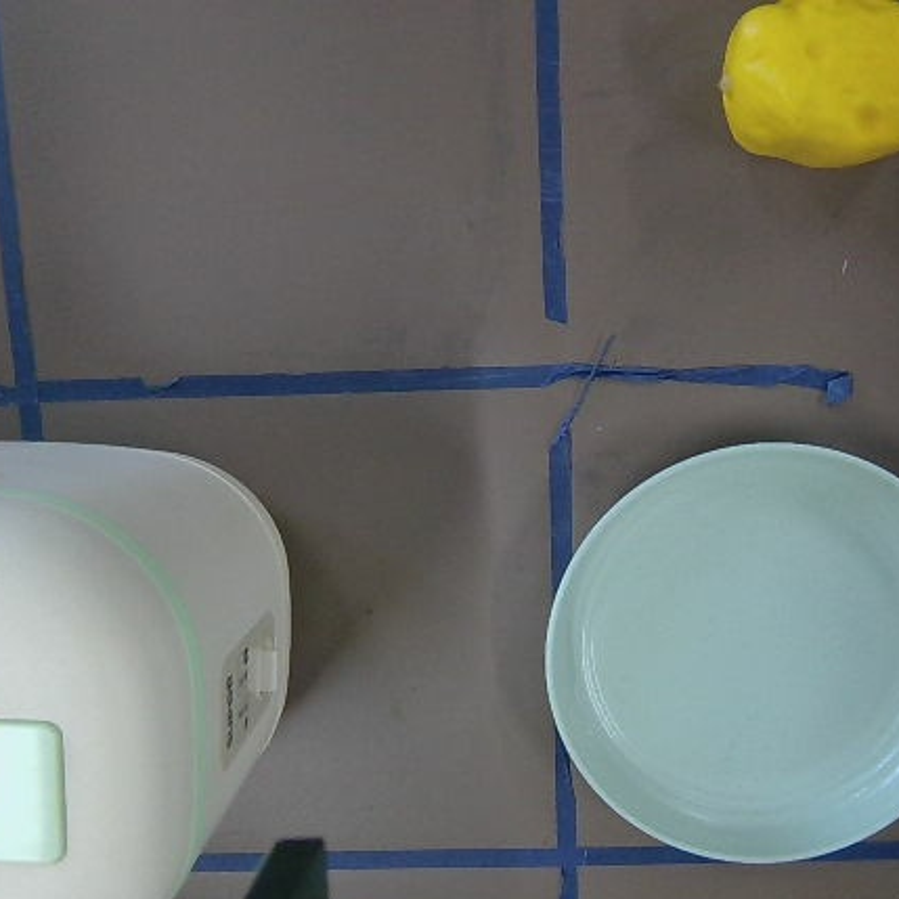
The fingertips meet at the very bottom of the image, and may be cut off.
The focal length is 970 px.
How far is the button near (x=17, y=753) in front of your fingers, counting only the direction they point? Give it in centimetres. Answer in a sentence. Along the tool axis, the button near (x=17, y=753) sits beyond the tool tip by 12.0 centimetres.
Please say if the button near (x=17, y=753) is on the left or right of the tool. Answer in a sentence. Relative to my fingers, the button near (x=17, y=753) is on my left.
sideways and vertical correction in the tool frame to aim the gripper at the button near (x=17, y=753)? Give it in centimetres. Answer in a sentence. To line the gripper up with the button near (x=17, y=753) in its own frame, it should move 16.6 centimetres left and 2.5 centimetres down.
